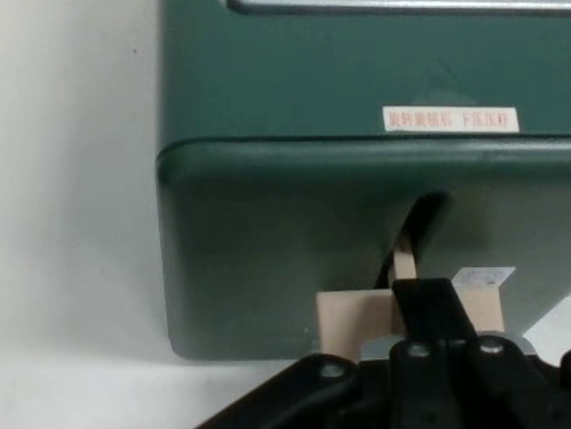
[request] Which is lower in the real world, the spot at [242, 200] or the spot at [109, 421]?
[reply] the spot at [109, 421]
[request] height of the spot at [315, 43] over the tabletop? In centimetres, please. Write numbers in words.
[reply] seventeen centimetres
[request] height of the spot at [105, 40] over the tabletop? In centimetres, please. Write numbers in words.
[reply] zero centimetres
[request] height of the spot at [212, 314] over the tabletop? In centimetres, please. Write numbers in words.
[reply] seven centimetres
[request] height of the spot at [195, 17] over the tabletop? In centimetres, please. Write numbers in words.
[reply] seventeen centimetres
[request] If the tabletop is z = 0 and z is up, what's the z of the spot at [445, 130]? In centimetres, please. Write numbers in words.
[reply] seventeen centimetres
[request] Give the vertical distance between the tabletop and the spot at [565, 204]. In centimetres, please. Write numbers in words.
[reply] fifteen centimetres
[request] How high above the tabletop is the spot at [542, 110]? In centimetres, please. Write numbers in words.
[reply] seventeen centimetres
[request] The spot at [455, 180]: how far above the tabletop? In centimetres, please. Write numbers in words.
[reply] sixteen centimetres
